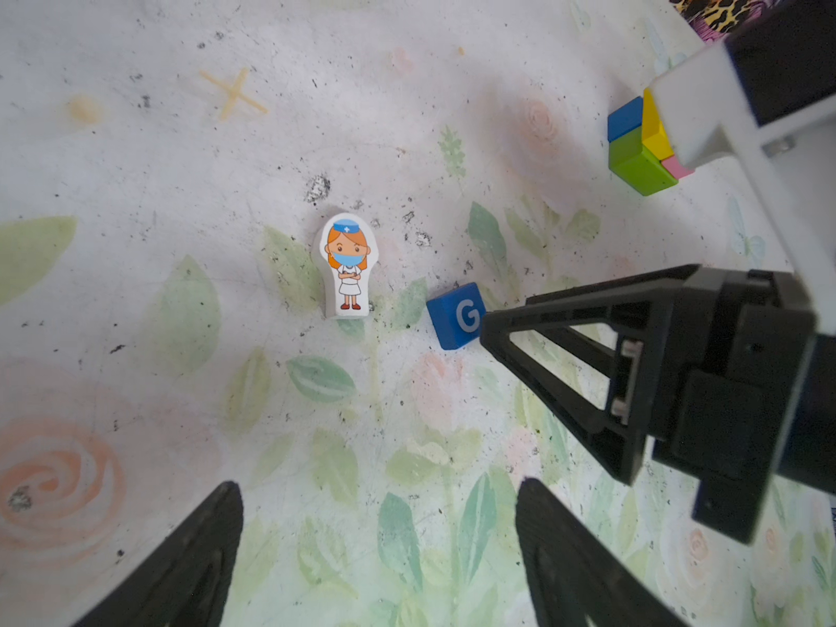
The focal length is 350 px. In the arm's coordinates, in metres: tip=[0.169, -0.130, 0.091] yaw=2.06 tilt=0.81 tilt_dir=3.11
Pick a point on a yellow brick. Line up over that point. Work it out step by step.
Yellow brick: at (650, 142)
Spot straight below the gripper: (297, 454)
Gap right in the picture ≈ 0.290 m
Gap up in the picture ≈ 0.222 m
Picture right, in the arm's axes = (cos(yaw), sin(yaw)) = (cos(2.06), sin(2.06)) = (-0.470, 0.883)
Picture up, in the arm's axes = (-sin(yaw), cos(yaw)) = (-0.883, -0.470)
Move = gap right * picture right + gap up * picture up = 0.290 * (-0.470, 0.883) + 0.222 * (-0.883, -0.470) = (-0.332, 0.152) m
Target = tip + move = (0.169, -0.130) + (-0.332, 0.152) = (-0.163, 0.022) m
Distance to move = sqrt((-0.332)^2 + 0.152^2) = 0.365 m
Lined up before the move (within 0.02 m)? 0.365 >= 0.02, so no
